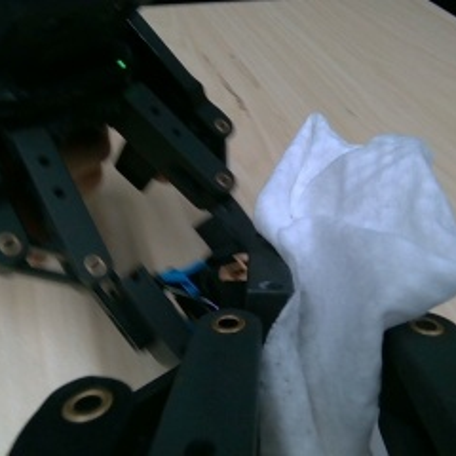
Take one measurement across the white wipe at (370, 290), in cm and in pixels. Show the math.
True span ≈ 5.4 cm
Edge pixels: (366, 145), (375, 428)
Apparent span = √((375 − 366)² + (428 − 145)²) = 283 px
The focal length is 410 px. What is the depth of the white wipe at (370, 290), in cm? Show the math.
Depth = focal length × true span / apparent span = 410 × 5.4 / 283 = 7.8 cm
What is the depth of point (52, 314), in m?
0.182
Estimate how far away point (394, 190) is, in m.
0.078
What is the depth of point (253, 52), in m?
0.372
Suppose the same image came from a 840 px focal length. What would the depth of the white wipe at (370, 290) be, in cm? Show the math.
Depth = focal length × true span / apparent span = 840 × 5.4 / 283 = 16.0 cm
